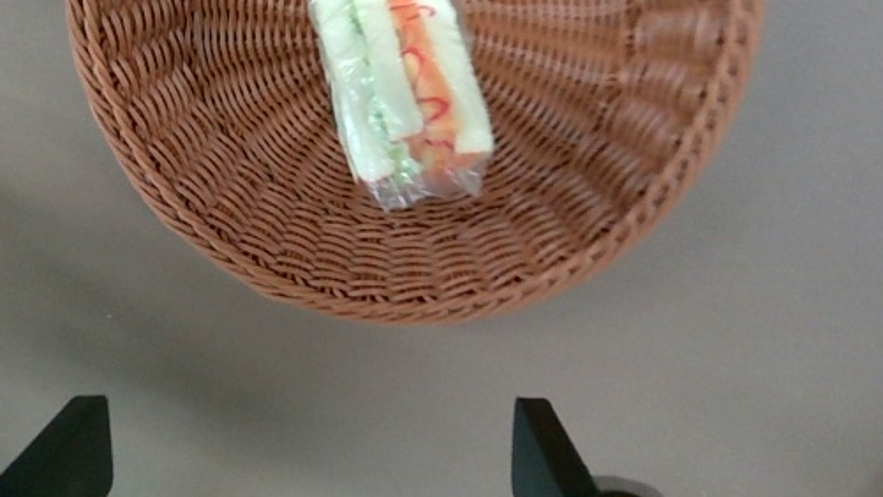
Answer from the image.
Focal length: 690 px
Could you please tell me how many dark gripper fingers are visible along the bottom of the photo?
Two gripper fingers

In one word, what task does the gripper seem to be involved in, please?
Picking

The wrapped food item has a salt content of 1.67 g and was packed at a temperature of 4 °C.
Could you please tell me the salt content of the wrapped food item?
1.67 g

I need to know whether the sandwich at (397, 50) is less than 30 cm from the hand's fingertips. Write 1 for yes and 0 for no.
1

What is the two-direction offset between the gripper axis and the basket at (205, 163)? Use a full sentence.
Relative to where the gripper currently aims, the basket at (205, 163) lies 6.9 cm to the left and 3.4 cm up.

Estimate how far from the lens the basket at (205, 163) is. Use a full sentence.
The range from the camera to the basket at (205, 163) is 34.7 cm.

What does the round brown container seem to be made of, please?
Woven wicker

